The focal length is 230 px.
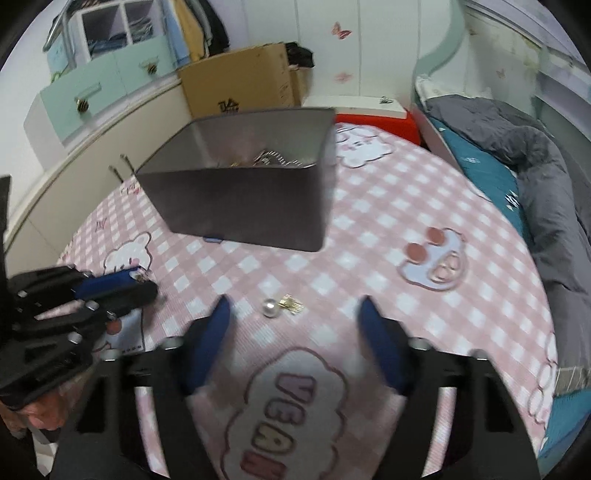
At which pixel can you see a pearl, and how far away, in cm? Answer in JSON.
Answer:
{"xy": [270, 307], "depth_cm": 13.4}

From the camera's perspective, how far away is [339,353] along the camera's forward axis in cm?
11.2

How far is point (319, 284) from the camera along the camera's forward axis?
14.1 centimetres

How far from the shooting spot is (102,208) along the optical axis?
24.5 centimetres

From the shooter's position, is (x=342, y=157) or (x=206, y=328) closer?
(x=206, y=328)

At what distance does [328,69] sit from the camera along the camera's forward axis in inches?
47.52

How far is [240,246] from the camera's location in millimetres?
168

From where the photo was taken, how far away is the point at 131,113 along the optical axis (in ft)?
1.964

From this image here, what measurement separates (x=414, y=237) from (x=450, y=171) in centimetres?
11.6

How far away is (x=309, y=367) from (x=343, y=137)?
0.240 m

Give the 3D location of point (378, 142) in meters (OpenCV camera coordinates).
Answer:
(0.096, -0.113, 0.233)

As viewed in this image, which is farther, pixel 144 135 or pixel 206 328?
pixel 144 135

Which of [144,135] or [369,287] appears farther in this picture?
[144,135]

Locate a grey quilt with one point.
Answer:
(547, 177)

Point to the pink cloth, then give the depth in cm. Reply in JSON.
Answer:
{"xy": [369, 229], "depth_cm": 16.3}

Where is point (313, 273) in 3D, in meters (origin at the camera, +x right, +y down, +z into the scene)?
(0.012, 0.021, 0.146)

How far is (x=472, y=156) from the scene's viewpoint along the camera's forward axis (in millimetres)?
695

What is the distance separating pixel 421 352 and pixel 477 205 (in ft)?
0.588

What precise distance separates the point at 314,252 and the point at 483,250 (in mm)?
138

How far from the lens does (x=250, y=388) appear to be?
10.4cm
